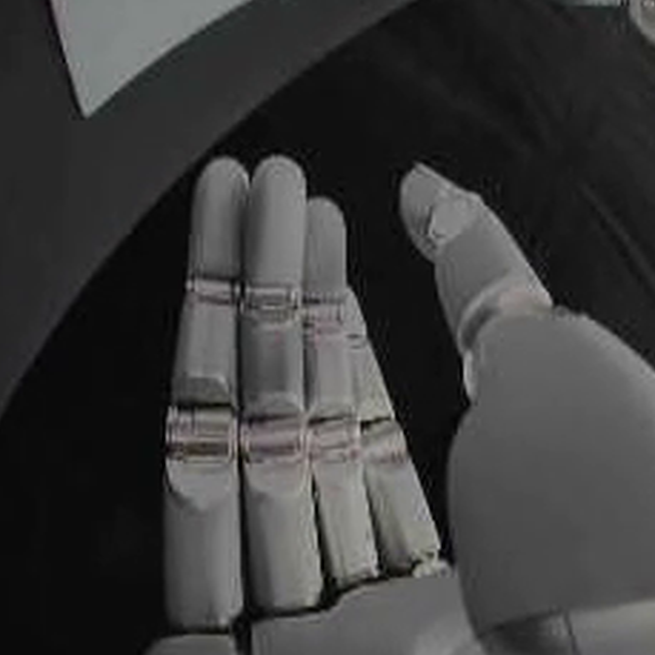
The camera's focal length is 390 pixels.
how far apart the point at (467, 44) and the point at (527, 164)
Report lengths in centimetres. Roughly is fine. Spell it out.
Thirty-two centimetres
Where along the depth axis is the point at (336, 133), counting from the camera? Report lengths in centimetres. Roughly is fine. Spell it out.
Sixty-nine centimetres
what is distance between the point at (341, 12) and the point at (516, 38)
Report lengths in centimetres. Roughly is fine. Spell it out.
Ninety centimetres
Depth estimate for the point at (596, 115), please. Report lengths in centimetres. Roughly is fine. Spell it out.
Ninety-one centimetres
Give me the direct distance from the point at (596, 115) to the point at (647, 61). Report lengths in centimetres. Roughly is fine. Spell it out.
Eighty-one centimetres
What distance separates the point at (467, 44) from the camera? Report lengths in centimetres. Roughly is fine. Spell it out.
Eighty-five centimetres
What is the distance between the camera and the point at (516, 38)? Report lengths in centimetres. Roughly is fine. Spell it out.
Ninety-two centimetres
